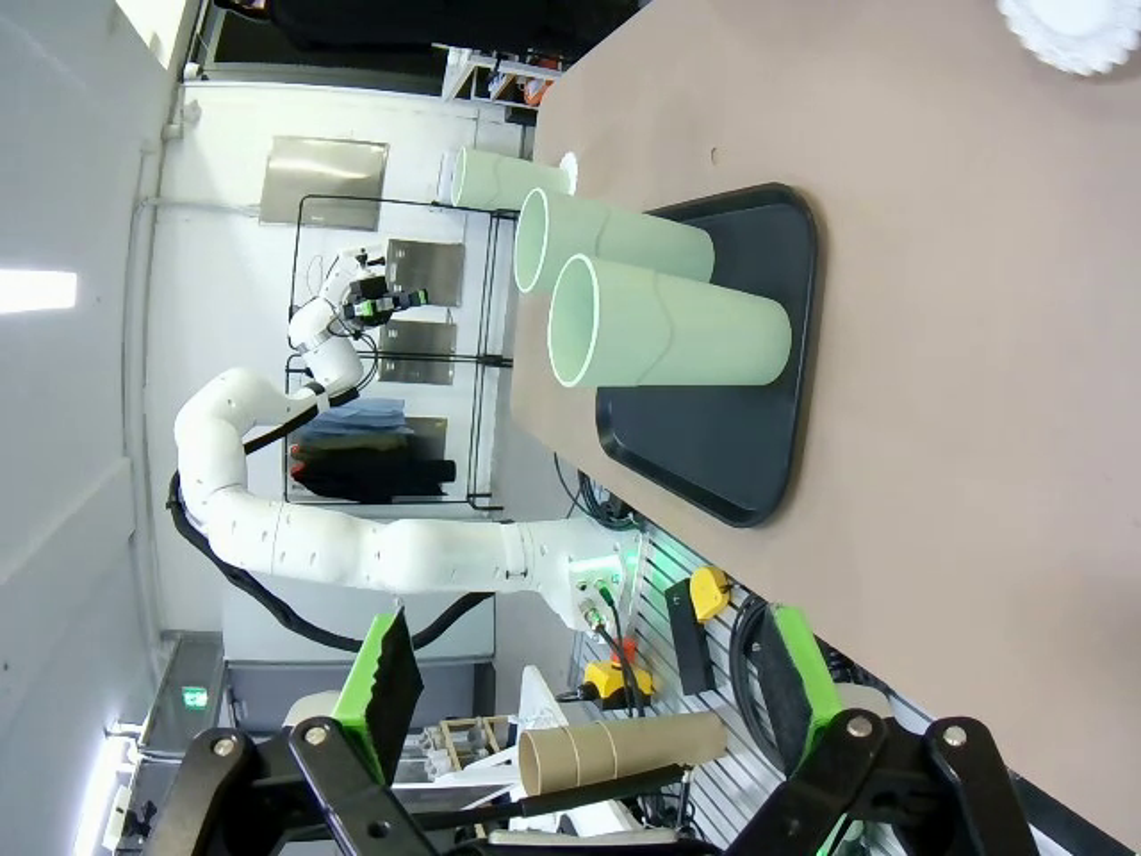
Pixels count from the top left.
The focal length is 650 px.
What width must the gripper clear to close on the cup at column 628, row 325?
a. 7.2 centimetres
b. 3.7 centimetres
a.
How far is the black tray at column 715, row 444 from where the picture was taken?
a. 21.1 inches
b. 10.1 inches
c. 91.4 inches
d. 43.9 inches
a.
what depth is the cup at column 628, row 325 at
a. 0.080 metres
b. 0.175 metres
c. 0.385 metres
c.
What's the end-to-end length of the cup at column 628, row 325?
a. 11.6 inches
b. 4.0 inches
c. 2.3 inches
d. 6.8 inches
d.
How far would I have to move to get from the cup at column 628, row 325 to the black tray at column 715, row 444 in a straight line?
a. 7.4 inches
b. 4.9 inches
a.
